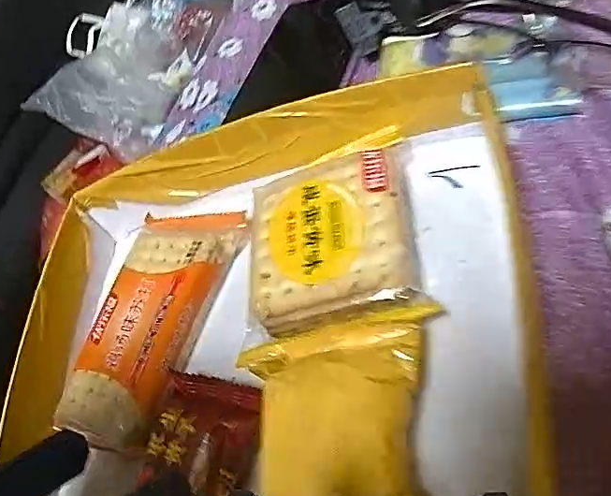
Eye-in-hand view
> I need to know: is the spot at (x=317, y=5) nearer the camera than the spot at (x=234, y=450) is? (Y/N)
N
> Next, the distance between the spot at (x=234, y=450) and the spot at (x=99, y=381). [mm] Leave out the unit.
88
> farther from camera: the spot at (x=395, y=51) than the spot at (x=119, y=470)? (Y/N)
Y
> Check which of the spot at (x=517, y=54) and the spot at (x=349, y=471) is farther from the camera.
spot at (x=517, y=54)
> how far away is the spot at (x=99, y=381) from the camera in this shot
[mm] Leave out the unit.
250
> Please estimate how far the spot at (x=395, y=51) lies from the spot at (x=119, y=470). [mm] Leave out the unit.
264
